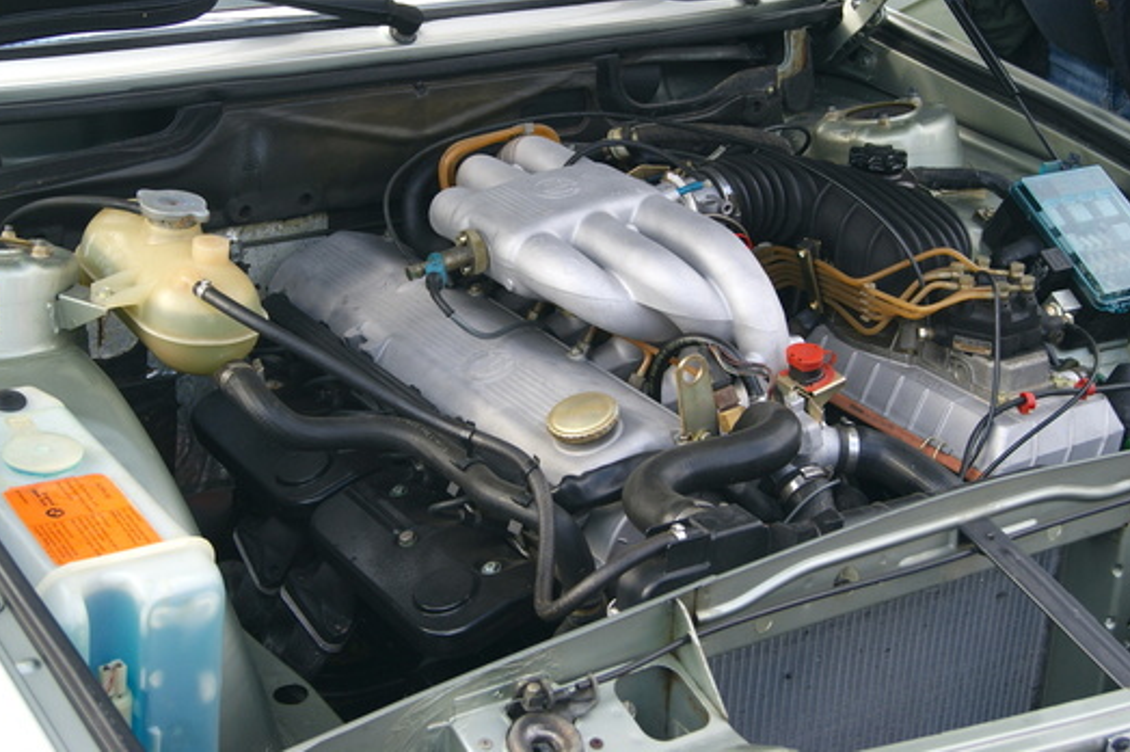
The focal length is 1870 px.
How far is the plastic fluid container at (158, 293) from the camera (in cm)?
172.6
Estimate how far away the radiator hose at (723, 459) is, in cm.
160.0
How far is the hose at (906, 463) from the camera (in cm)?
165.9
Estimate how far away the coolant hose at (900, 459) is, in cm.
165.9
